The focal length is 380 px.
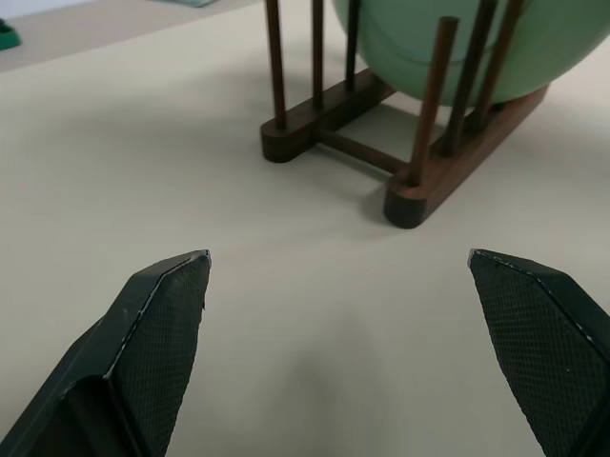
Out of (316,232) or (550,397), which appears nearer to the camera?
(550,397)

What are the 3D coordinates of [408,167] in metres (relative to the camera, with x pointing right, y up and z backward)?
(0.055, 0.034, -0.198)

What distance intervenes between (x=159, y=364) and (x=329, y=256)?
11.6cm

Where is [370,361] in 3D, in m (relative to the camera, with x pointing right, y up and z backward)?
(0.024, -0.047, -0.134)

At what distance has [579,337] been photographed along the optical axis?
0.205ft

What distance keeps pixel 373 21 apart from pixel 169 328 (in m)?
0.234

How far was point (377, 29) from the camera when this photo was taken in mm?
236

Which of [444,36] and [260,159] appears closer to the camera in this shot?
[444,36]

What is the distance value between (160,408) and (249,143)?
209 millimetres

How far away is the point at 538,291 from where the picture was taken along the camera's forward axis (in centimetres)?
7.4

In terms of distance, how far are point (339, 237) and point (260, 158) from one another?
0.284 feet

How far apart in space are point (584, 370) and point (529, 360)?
1.6cm

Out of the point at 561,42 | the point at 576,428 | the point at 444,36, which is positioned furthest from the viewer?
the point at 561,42

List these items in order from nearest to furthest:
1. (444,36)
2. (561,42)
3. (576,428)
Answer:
(576,428), (444,36), (561,42)

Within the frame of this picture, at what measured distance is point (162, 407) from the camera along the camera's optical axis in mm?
70

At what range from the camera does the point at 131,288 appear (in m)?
0.071

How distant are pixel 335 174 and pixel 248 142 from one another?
0.227 ft

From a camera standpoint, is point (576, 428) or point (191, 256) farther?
point (191, 256)

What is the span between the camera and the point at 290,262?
0.174m

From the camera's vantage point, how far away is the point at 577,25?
18.0 centimetres

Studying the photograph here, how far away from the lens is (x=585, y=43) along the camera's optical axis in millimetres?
188

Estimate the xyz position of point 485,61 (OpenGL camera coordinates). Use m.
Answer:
(0.101, 0.095, -0.205)

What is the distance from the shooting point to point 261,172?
23.0cm
